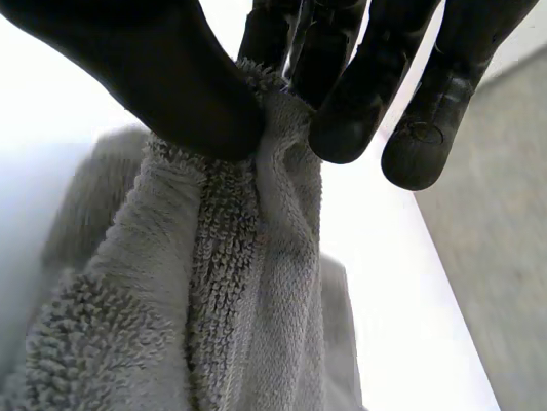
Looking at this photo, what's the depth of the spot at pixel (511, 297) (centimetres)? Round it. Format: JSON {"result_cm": 59}
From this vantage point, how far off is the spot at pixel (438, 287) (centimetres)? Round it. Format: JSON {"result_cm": 62}
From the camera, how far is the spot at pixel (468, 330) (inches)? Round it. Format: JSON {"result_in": 24}
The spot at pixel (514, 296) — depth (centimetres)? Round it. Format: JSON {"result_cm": 59}
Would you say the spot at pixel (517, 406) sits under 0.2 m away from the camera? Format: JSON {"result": false}
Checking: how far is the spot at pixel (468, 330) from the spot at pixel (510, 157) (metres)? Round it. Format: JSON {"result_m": 0.30}
